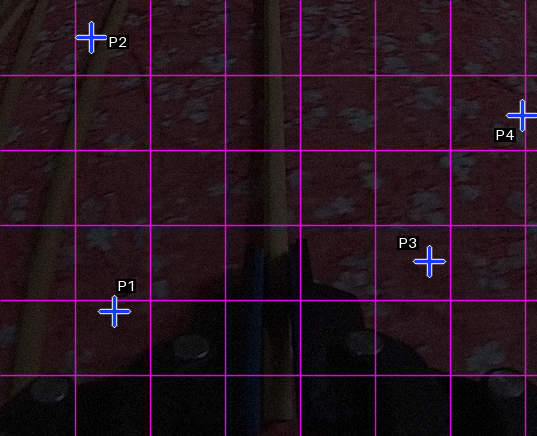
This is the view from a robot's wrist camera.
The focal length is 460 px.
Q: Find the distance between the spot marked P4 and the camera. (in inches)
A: ~6.0 in.
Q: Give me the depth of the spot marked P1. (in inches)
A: ~5.1 in.
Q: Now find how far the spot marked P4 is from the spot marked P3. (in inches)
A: ~2.9 in.
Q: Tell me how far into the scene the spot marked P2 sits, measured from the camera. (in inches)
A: ~7.8 in.
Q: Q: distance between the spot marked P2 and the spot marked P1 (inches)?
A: ~5.4 in.
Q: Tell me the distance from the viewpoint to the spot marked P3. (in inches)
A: ~5.1 in.
